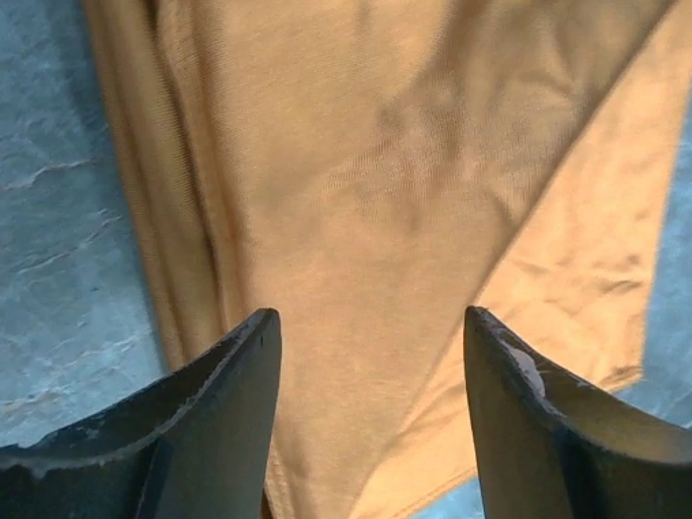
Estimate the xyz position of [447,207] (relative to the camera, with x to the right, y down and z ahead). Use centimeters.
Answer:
(3.6, -1.8, 20.8)

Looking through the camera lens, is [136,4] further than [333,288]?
No

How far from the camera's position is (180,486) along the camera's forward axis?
7.5 cm

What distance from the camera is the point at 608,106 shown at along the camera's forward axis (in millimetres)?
235

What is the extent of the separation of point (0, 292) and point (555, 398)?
12.9cm

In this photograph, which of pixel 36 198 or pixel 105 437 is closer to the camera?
pixel 105 437

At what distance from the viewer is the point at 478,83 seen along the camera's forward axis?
0.20 meters

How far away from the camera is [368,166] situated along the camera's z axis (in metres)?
0.18

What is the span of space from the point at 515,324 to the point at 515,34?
0.12 metres

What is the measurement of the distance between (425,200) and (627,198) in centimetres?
12.4

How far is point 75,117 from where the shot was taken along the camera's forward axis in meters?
0.14

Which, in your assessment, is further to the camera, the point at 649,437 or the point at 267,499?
the point at 267,499

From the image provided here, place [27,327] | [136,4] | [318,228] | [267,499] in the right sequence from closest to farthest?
[136,4] < [27,327] < [318,228] < [267,499]

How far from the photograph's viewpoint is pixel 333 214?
0.18m

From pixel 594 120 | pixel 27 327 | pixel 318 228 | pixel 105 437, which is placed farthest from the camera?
pixel 594 120

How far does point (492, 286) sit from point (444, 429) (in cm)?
6.5

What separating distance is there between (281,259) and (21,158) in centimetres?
7.1

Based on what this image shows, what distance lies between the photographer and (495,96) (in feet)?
0.66

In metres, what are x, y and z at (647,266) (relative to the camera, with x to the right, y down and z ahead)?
(0.157, 0.004, 0.297)

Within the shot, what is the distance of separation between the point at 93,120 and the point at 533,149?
15.3 centimetres

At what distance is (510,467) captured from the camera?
97 mm

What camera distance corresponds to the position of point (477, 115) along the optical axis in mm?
202

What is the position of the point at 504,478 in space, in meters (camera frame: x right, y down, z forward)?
(0.028, 0.038, 0.101)
